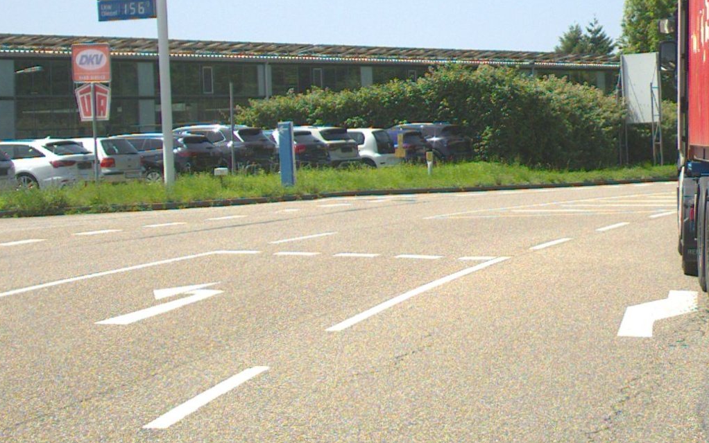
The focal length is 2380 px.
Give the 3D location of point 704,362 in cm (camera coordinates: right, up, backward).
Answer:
(247, -99, -1669)

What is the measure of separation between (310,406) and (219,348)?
3.67 metres

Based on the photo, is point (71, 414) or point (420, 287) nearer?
point (71, 414)

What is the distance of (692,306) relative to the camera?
21697mm

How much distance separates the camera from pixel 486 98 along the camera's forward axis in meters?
72.1

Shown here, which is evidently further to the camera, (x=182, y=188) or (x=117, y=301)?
(x=182, y=188)

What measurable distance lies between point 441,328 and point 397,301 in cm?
303

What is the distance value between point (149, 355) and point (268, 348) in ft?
3.40

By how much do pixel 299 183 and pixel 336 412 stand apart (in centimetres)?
4135

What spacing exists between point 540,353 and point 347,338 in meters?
1.67

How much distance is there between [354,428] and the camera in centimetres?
1258

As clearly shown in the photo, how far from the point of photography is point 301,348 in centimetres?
1719

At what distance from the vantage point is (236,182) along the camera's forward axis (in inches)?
2013

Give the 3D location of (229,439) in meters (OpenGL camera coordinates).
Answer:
(-0.63, -1.09, -12.06)

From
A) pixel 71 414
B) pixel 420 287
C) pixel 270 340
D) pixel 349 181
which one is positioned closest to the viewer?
pixel 71 414

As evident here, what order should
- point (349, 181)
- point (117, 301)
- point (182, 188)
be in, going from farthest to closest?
point (349, 181) → point (182, 188) → point (117, 301)

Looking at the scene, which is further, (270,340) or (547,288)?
(547,288)

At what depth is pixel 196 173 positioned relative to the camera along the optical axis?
170 feet

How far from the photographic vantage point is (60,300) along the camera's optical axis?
70.5 ft

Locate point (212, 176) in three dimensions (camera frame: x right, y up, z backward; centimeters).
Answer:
(-337, 107, -5662)

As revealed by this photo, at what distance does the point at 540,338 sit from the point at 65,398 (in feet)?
17.8

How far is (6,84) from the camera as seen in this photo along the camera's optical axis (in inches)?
2959

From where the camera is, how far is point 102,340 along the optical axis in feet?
57.7
